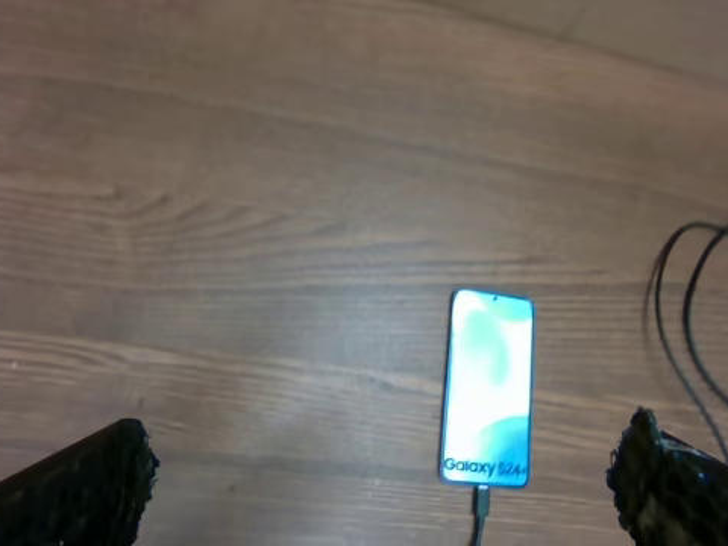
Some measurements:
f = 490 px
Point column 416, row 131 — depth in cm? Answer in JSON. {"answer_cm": 46.6}
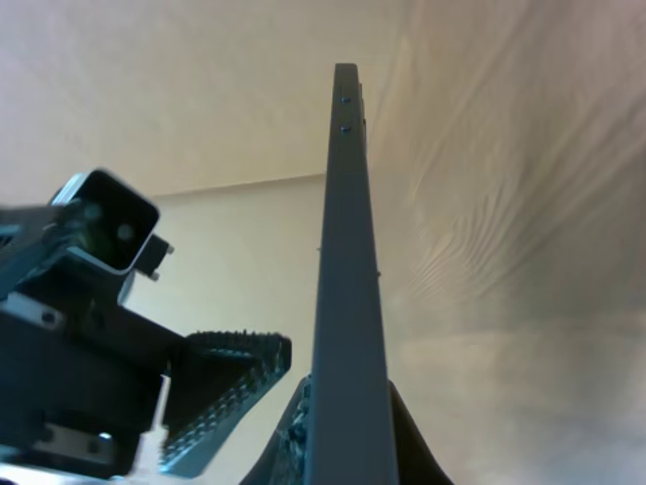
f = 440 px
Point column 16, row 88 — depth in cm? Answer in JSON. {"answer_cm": 54.7}
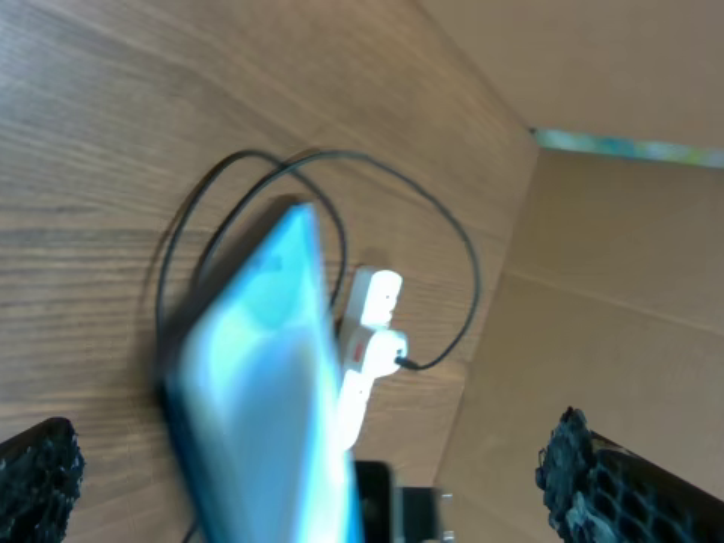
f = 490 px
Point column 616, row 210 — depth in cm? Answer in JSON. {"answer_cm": 76.8}
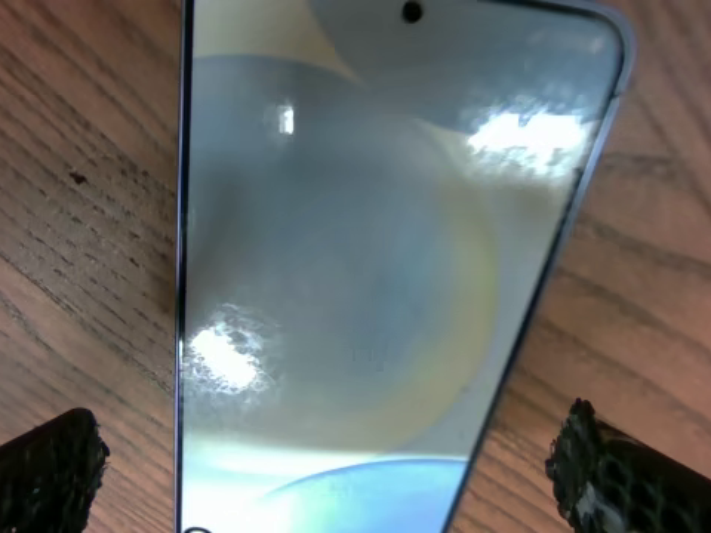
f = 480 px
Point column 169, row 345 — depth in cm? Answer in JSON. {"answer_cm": 11.7}
